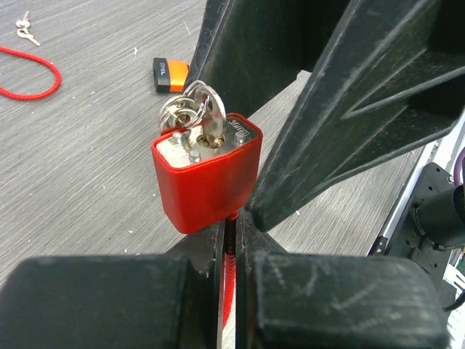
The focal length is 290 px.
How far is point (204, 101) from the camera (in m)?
0.09
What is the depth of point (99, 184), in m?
0.29
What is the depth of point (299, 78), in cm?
43.5
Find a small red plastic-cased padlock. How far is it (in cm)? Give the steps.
Location: (205, 183)
Edge pixels: (159, 189), (259, 158)
Apparent span = √((259 - 159)² + (189 - 158)²) = 105 px
True span ≈ 3.5 cm
Depth = focal length · true span / apparent span = 290 · 3.5 / 105 = 9.7 cm
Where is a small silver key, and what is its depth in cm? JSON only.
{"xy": [23, 33], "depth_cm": 35.0}
